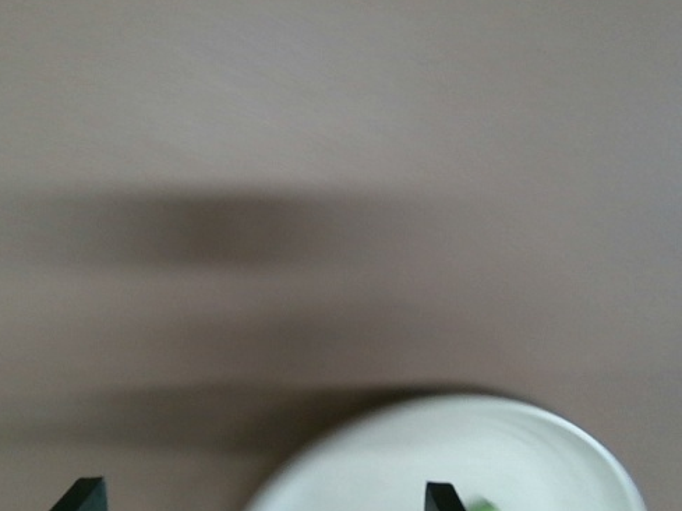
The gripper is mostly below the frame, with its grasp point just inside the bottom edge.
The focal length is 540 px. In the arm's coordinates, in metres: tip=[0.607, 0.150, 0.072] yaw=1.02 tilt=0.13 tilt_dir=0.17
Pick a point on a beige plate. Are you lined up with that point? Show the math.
Beige plate: at (555, 464)
Going straight down, the gripper lands at: (265, 397)
Gap right in the picture ~ 0.134 m
Gap up in the picture ~ -0.039 m
Picture right, in the arm's axes = (cos(yaw), sin(yaw)) = (cos(1.02), sin(1.02)) = (0.523, 0.852)
Picture up, in the arm's axes = (-sin(yaw), cos(yaw)) = (-0.852, 0.523)
Move = gap right * picture right + gap up * picture up = 0.134 * (0.523, 0.852) + (-0.039) * (-0.852, 0.523) = (0.103, 0.094) m
Goal = tip + move = (0.607, 0.150) + (0.103, 0.094) = (0.710, 0.244) m
Distance to move = sqrt(0.103**2 + 0.094**2) = 0.139 m
Lined up (within 0.02 m)? 0.139 >= 0.02, so no
